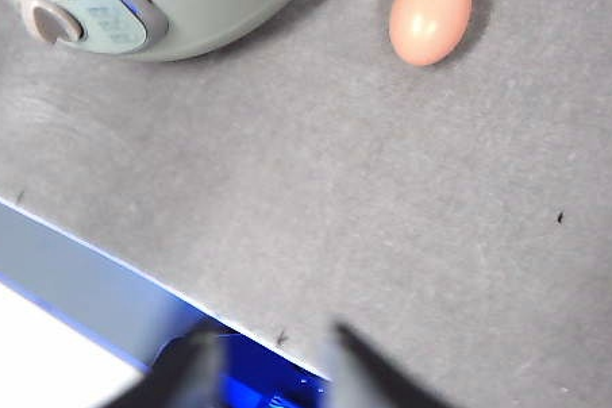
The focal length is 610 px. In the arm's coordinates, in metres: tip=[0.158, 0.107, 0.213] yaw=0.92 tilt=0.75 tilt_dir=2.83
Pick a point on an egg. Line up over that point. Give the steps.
Egg: at (431, 6)
Spot straight below the gripper: (382, 383)
Gap right in the image ≈ 0.040 m
Gap up in the image ≈ 0.195 m
Image right, in the arm's axes = (cos(yaw), sin(yaw)) = (cos(0.92), sin(0.92)) = (0.606, 0.796)
Image up, in the arm's axes = (-sin(yaw), cos(yaw)) = (-0.796, 0.606)
Move = gap right × image right + gap up × image up = 0.040 × (0.606, 0.796) + 0.195 × (-0.796, 0.606) = (-0.131, 0.150) m
New position = tip + move = (0.158, 0.107) + (-0.131, 0.150) = (0.027, 0.257) m
Length of the move = √((-0.131)² + 0.150²) = 0.199 m
Lined up before the move (within 0.02 m)? 0.199 ≥ 0.02, so no
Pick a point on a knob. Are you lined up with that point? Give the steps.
Knob: at (47, 22)
Spot straight below the gripper: (382, 383)
Gap right in the image ≈ -0.167 m
Gap up in the image ≈ 0.191 m
Image right, in the arm's axes = (cos(yaw), sin(yaw)) = (cos(0.92), sin(0.92)) = (0.606, 0.796)
Image up, in the arm's axes = (-sin(yaw), cos(yaw)) = (-0.796, 0.606)
Move = gap right × image right + gap up × image up = -0.167 × (0.606, 0.796) + 0.191 × (-0.796, 0.606) = (-0.253, -0.017) m
New position = tip + move = (0.158, 0.107) + (-0.253, -0.017) = (-0.095, 0.090) m
Length of the move = √((-0.253)² + (-0.017)²) = 0.254 m
Lined up (within 0.02 m)? 0.254 ≥ 0.02, so no
